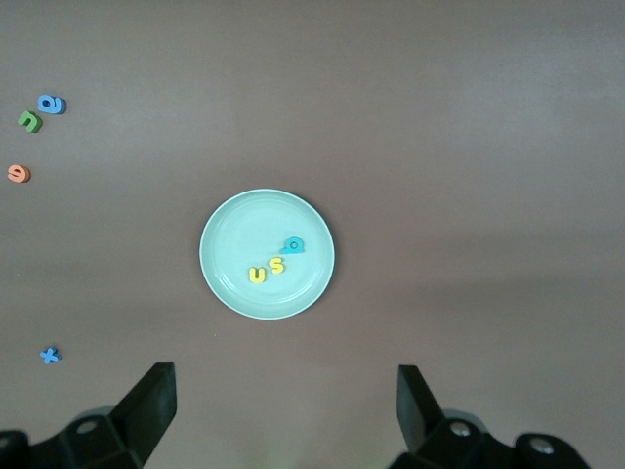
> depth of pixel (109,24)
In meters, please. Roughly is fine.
0.52m
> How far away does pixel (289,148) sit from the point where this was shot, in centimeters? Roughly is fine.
55cm
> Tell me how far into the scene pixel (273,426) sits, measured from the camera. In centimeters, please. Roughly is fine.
64cm
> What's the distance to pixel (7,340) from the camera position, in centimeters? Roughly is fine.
62cm
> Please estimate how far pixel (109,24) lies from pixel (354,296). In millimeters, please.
526mm
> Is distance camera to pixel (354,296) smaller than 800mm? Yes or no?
yes
